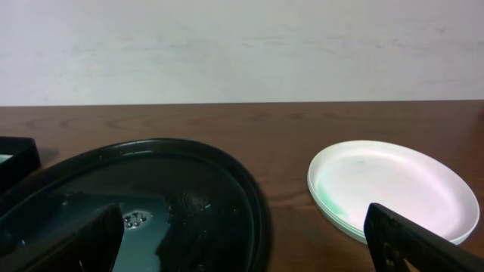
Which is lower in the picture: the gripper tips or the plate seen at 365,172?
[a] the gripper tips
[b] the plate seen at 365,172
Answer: a
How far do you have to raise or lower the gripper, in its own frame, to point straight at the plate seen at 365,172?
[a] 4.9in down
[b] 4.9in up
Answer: a
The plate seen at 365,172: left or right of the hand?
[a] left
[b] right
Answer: b
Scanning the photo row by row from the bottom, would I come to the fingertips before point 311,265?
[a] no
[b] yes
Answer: a
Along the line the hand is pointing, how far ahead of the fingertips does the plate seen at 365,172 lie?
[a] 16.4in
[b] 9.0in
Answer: b
